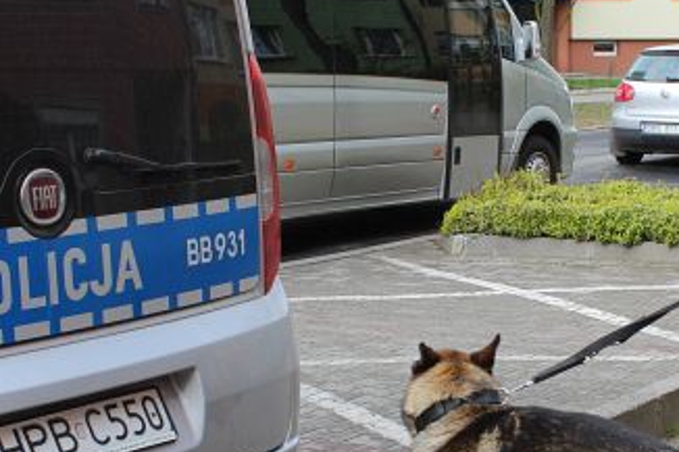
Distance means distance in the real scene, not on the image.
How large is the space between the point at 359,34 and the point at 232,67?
843 cm

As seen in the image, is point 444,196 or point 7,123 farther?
point 444,196

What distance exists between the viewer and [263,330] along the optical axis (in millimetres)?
4071

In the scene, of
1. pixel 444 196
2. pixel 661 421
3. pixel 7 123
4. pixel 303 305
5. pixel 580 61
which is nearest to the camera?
pixel 7 123

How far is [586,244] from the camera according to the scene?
10.9 m

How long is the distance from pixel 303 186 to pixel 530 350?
4600 millimetres

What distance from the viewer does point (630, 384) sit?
690 centimetres

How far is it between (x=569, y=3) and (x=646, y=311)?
41.9m

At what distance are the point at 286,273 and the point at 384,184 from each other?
2.07m

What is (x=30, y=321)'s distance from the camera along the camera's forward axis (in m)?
3.48

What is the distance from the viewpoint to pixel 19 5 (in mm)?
3517

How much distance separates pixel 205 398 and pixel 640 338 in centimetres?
471

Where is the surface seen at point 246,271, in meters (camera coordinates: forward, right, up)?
(4.12, -0.26, -0.13)

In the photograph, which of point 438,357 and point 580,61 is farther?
point 580,61

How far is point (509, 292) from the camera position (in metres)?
9.74

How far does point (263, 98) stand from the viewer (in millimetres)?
4255

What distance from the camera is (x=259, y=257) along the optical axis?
164 inches

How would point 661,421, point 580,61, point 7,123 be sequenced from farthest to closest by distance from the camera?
point 580,61 > point 661,421 > point 7,123

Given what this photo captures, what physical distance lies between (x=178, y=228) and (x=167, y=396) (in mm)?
447

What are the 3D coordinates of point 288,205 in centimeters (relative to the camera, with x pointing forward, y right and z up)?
(1211, -41, 17)

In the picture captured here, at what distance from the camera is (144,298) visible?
377 centimetres

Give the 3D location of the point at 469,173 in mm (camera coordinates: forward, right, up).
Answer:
(13887, 1243, 497)
